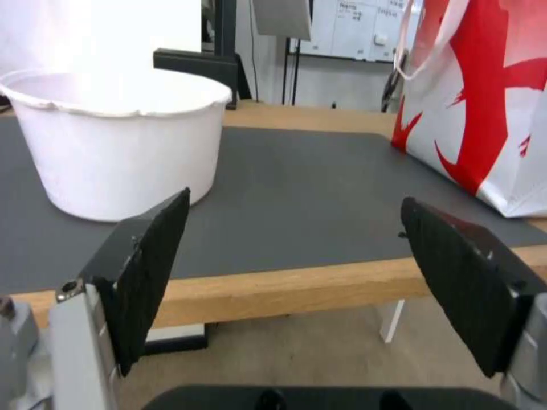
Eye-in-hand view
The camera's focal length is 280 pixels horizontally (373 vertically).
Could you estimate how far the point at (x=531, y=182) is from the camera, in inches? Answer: Its depth is about 14.5 inches.
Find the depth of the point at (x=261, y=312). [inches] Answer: Roughly 9.8 inches.
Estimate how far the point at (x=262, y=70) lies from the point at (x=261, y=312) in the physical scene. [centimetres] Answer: Around 295.2 centimetres, point to point.
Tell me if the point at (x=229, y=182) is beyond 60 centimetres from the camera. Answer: No
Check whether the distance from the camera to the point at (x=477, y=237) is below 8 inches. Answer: Yes
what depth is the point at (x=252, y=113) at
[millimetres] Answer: Maybe 712 millimetres.
